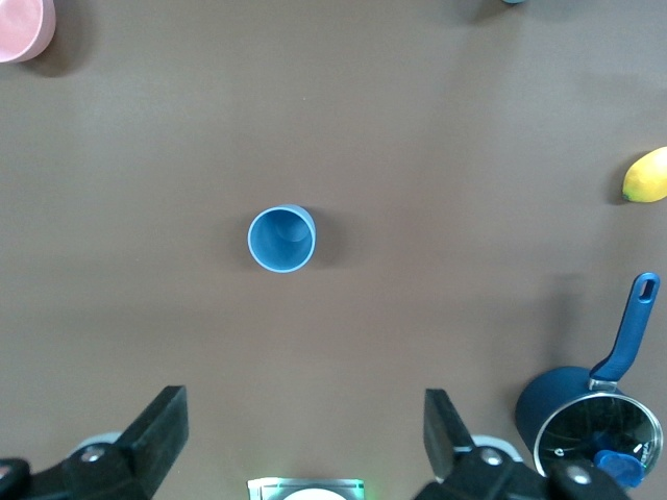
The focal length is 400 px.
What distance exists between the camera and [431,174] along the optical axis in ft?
1.828

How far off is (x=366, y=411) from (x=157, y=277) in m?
0.388

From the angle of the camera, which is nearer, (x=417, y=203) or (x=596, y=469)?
(x=596, y=469)

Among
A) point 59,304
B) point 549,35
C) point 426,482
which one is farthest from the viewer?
point 426,482

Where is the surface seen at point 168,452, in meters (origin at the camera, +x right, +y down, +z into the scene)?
(-0.056, 0.067, 0.134)

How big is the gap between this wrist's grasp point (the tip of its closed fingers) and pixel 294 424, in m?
0.547

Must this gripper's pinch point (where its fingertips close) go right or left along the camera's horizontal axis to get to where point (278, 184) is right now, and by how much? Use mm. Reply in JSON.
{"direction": "left", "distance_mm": 70}

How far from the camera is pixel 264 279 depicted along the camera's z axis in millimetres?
601

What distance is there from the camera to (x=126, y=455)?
0.368ft

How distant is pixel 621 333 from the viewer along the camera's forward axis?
1.669 feet

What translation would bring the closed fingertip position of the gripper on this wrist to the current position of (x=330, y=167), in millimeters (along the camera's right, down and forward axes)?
(4, -177, 395)

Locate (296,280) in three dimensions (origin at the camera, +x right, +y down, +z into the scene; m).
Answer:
(-0.059, 0.043, 0.600)

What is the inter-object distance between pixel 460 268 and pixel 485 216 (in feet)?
0.270

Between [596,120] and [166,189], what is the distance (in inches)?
23.53

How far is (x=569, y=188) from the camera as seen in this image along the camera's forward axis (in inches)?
21.87

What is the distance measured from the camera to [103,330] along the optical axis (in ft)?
2.063

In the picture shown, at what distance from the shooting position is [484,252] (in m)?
0.581

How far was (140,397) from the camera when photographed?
2.153 ft

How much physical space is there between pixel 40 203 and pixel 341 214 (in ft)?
1.442

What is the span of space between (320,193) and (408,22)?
24.7cm

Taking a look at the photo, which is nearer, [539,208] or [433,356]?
[539,208]

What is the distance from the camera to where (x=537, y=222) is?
56.8 cm

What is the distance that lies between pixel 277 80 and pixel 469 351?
1.582ft

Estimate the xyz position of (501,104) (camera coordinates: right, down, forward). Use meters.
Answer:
(0.220, -0.196, 0.533)

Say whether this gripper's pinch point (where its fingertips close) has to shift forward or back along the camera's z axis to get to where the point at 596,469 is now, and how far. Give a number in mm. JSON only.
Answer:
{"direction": "back", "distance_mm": 66}

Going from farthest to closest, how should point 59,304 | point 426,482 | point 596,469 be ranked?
1. point 426,482
2. point 59,304
3. point 596,469

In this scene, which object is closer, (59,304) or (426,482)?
(59,304)
